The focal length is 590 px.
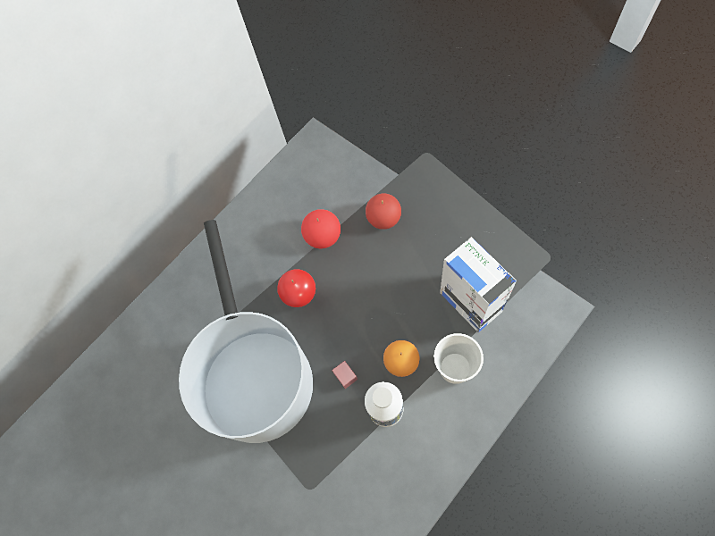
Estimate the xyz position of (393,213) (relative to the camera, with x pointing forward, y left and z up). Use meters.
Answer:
(1.087, -0.066, 0.099)

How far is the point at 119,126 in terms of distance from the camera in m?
1.05

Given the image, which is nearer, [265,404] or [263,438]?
[263,438]

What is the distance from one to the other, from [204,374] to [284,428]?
7.11 inches

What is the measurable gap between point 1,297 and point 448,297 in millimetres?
802

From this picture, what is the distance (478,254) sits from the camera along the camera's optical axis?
3.038 ft

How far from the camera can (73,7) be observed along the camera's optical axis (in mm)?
851

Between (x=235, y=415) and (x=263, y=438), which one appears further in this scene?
(x=235, y=415)

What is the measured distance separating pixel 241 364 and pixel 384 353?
10.18 inches

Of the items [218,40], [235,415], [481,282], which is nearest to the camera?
[481,282]

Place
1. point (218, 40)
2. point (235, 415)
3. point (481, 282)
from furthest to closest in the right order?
point (218, 40), point (235, 415), point (481, 282)

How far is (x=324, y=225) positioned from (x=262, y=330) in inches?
8.65

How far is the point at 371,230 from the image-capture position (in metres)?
1.14

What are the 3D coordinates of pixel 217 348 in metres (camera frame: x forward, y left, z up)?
(1.050, 0.247, -0.143)

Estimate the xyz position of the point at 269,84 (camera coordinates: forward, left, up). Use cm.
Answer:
(228.1, 33.8, 70.5)

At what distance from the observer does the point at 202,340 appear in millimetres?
987

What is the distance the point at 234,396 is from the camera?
1037 mm

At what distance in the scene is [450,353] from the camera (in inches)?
40.39

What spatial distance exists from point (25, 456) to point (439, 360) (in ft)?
2.42

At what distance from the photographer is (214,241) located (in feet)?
3.29

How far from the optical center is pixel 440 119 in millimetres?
2156

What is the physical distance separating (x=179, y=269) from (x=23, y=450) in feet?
1.35
